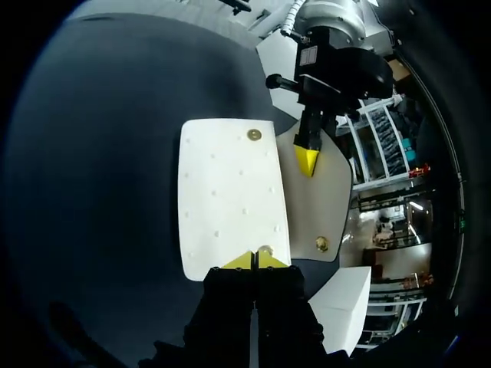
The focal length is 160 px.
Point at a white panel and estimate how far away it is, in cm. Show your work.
Location: (225, 198)
Opposite edges: (177, 202), (283, 193)
Size in the image = √((283 − 177)² + (202 − 193)²) = 106 px
Actual size ≈ 13.1 cm
Distance from the camera = focal length × actual size / size in the image = 160 × 13.1 / 106 = 19.8 cm
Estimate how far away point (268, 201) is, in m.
0.199
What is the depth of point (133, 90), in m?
0.172
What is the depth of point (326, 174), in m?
0.173
